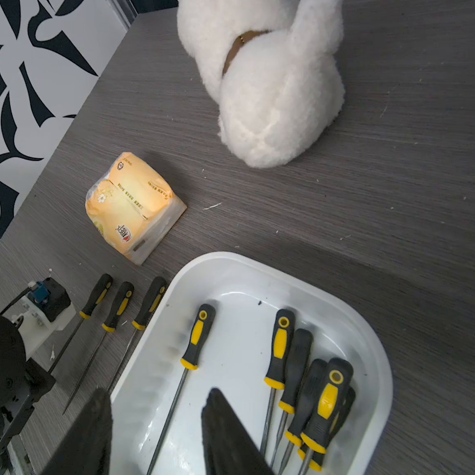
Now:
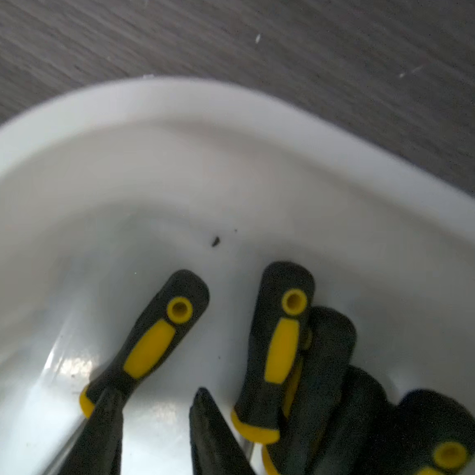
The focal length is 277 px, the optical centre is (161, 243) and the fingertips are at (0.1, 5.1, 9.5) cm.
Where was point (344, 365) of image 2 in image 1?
[306, 350]
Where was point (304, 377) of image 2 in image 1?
[290, 355]
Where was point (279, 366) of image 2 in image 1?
[279, 350]
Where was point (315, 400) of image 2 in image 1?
[294, 365]
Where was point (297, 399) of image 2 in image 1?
[288, 365]
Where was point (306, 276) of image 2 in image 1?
[290, 312]
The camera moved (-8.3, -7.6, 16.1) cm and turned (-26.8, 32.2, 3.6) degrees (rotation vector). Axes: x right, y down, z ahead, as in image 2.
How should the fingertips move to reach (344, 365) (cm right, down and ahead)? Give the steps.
Same point in image 1: (306, 350)
Lens distortion: small
With the camera's turn undone = (306, 350) rotated by (26.8, -32.2, -3.6) degrees = (135, 205)
Parallax in x = 135 - 344 = -209 px
Pixels from centre = 135 - 161 = -26 px
Depth = (focal length * move right - pixels from centre * move ahead) / parallax = (277 * (-8.3) - (-26) * 16.1) / (-209) = (-2299.1 - (-418.6)) / (-209) = -1880.5 / (-209) = 9.0 cm
Right of the camera ≈ 6.0 cm
Down from the camera ≈ 3.7 cm
Offset = (right, down, depth) - fingertips = (6.0, 3.7, 9.0) - (0.1, 5.1, 9.5) = (5.9, -1.4, -0.5) cm
Between the fingers? no
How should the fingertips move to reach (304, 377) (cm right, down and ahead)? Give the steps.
Same point in image 1: (290, 355)
Lens distortion: small
With the camera's turn undone = (290, 355) rotated by (26.8, -32.2, -3.6) degrees = (123, 211)
Parallax in x = 123 - 304 = -181 px
Pixels from centre = 123 - 161 = -38 px
Depth = (focal length * move right - pixels from centre * move ahead) / parallax = (277 * (-8.3) - (-38) * 16.1) / (-181) = (-2299.1 - (-611.8)) / (-181) = -1687.3 / (-181) = 9.3 cm
Right of the camera ≈ 4.9 cm
Down from the camera ≈ 4.2 cm
Offset = (right, down, depth) - fingertips = (4.9, 4.2, 9.3) - (0.1, 5.1, 9.5) = (4.8, -0.9, -0.2) cm
Between the fingers? maybe
